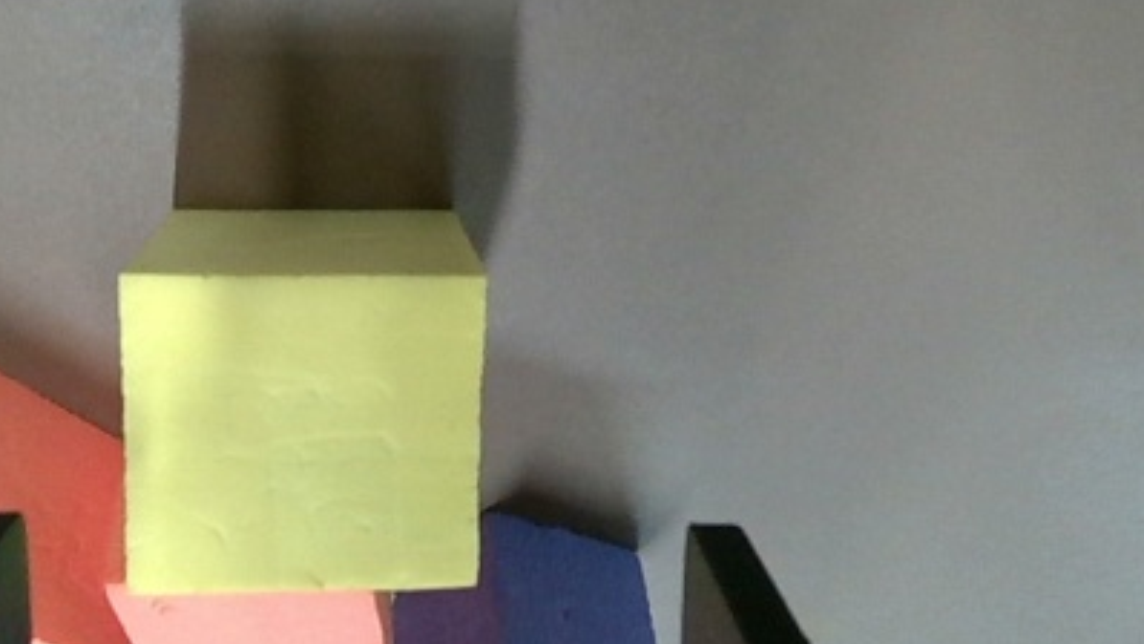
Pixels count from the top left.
the yellow block_width	6 cm
